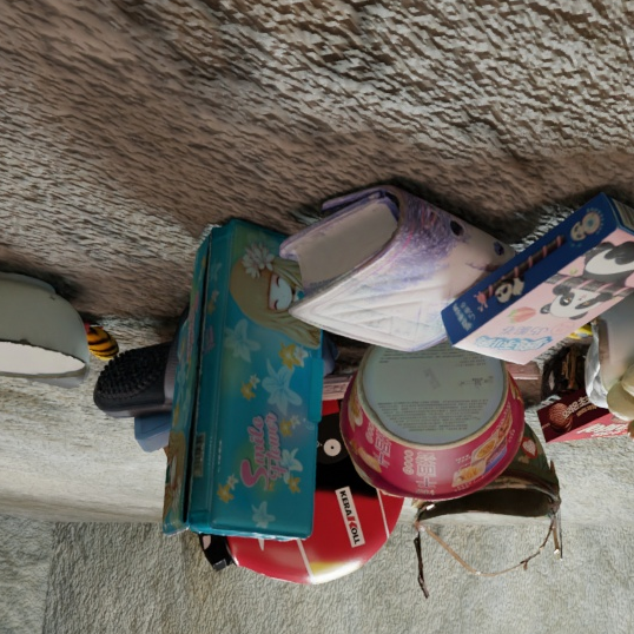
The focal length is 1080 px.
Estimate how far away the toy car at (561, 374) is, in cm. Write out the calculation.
Edge pixels: (564, 345), (564, 395)
Physical size parallel to the image plane ≈ 5.3 cm
Size in pixels = 395 - 345 = 50 px
Distance = focal length × physical size / size in pixels = 1080 × 5.3 / 50 = 114.5 cm
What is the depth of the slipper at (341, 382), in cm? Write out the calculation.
Edge pixels: (322, 384), (539, 380)
Physical size parallel to the image plane ≈ 22.3 cm
Size in pixels = √((539 - 322)² + (384 - 380)²) = 217 px
Distance = focal length × physical size / size in pixels = 1080 × 22.3 / 217 = 111.0 cm
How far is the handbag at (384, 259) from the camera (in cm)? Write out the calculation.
Edge pixels: (280, 249), (446, 332)
Physical size parallel to the image plane ≈ 13.5 cm
Size in pixels = √((446 - 280)² + (332 - 249)²) = 186 px
Distance = focal length × physical size / size in pixels = 1080 × 13.5 / 186 = 78.4 cm
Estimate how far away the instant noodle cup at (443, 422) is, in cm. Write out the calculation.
Edge pixels: (340, 421), (525, 421)
Physical size parallel to the image plane ≈ 17.2 cm
Size in pixels = 525 - 340 = 185 px
Distance = focal length × physical size / size in pixels = 1080 × 17.2 / 185 = 100.4 cm
